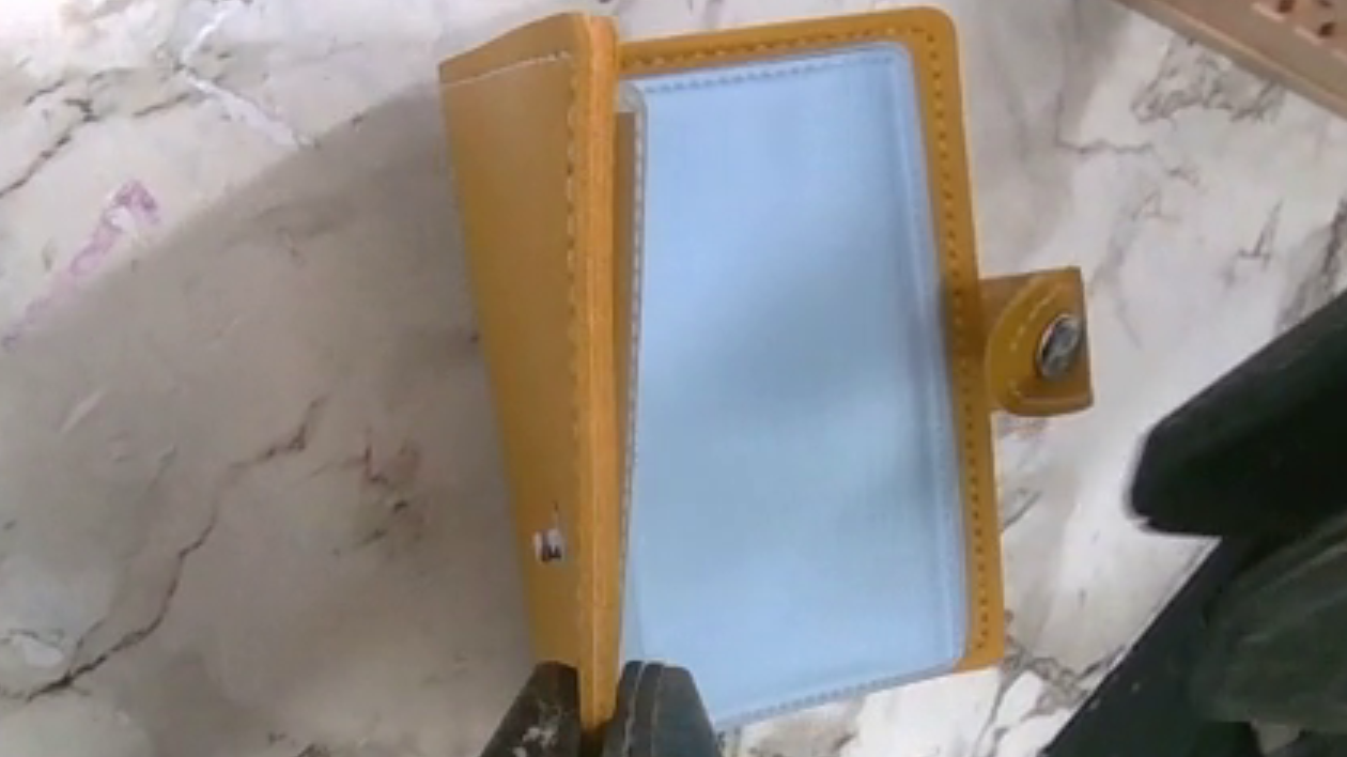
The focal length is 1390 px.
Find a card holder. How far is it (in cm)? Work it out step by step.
Position in the image: (758, 351)
Edges: (734, 32), (845, 694)
Size in pixels = √((845 − 734)² + (694 − 32)²) = 671 px
True size ≈ 9.7 cm
Distance from the camera = focal length × true size ÷ size in pixels = 1390 × 9.7 ÷ 671 = 20.1 cm
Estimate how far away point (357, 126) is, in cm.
19.4
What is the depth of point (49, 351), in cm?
17.0
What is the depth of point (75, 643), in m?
0.175
